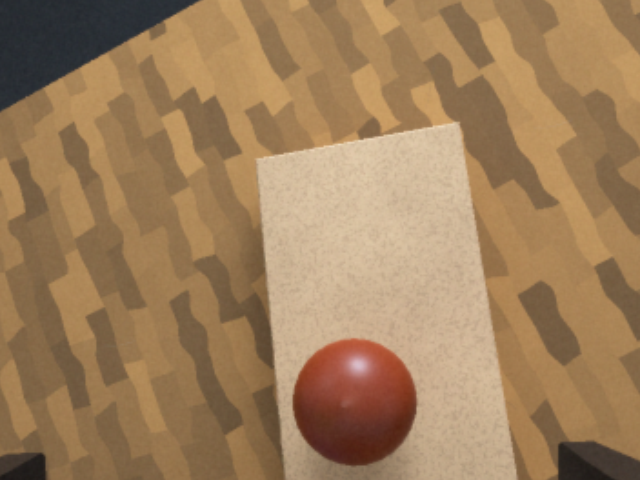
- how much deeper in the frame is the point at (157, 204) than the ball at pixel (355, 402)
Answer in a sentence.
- The camera's distance to the point at (157, 204) is greater than its distance to the ball at pixel (355, 402) by 9.8 centimeters.
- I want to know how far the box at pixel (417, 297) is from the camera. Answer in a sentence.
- The range from the camera to the box at pixel (417, 297) is 20.2 centimeters.
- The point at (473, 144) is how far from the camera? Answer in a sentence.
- The point at (473, 144) is at a depth of 23.3 centimeters.
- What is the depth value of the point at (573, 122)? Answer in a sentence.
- The camera is separated from the point at (573, 122) by 22.6 centimeters.
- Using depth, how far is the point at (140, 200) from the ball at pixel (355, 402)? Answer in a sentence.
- The ball at pixel (355, 402) lies at a distance from the point at (140, 200) of about 14.9 centimeters.
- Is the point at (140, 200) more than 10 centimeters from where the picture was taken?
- yep
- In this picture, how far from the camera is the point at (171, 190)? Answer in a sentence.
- The point at (171, 190) appears at a camera distance of 25.7 centimeters.
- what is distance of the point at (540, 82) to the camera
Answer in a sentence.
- From where the picture was taken, the point at (540, 82) is about 23.2 centimeters away.
